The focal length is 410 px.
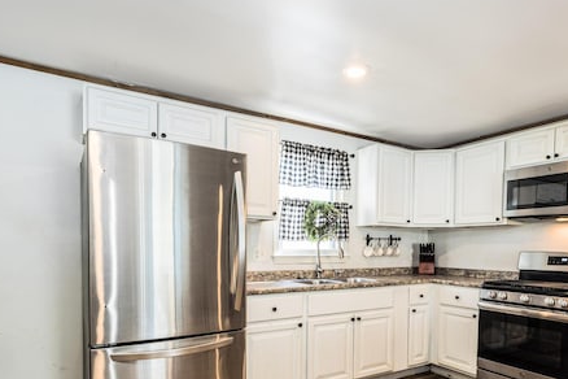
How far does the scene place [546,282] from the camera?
3186mm

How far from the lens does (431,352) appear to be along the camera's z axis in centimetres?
358

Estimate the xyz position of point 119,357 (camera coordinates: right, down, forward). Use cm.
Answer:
(-85, 87, 211)

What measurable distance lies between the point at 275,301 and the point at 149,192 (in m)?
1.19

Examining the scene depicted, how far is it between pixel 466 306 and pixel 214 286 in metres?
2.25

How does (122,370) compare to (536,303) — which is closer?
(122,370)

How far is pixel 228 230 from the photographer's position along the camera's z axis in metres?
2.46

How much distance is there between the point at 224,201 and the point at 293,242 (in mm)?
1363

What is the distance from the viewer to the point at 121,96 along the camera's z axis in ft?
9.07

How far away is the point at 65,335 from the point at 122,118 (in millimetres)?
1459

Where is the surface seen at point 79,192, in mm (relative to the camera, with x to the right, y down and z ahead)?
(-1333, 31, 2779)

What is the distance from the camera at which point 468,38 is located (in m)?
2.14

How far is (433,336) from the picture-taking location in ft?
11.7

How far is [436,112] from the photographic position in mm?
3342

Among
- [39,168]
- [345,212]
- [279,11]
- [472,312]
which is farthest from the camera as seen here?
[345,212]

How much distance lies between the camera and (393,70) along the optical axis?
8.51 ft

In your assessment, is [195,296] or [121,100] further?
[121,100]

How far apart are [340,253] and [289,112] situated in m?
1.43

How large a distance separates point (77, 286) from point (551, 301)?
3261mm

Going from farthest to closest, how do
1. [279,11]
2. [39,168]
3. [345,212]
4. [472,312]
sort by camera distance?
1. [345,212]
2. [472,312]
3. [39,168]
4. [279,11]

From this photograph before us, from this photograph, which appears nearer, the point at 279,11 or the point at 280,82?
the point at 279,11

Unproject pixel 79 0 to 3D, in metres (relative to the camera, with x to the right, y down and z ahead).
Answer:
(-0.93, -0.86, 2.01)

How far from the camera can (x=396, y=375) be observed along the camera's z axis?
3.51 m
